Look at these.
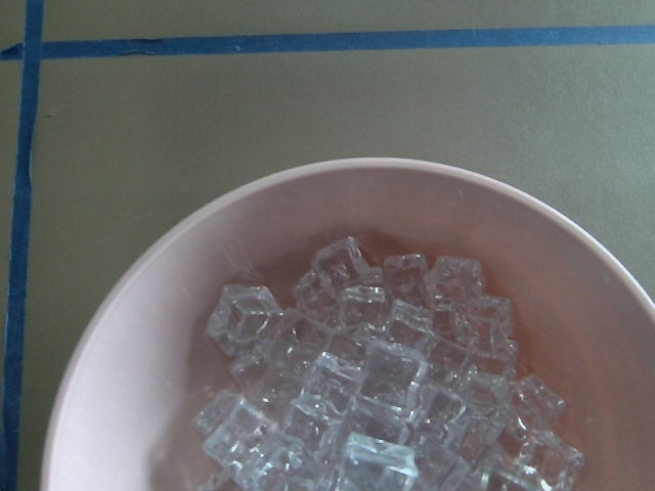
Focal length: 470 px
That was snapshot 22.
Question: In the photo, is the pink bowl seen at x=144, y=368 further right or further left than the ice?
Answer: left

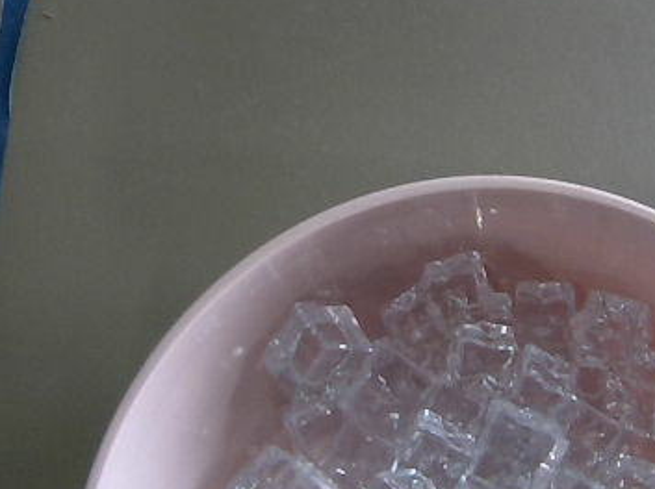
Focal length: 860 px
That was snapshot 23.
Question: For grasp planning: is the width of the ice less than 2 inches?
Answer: Yes.

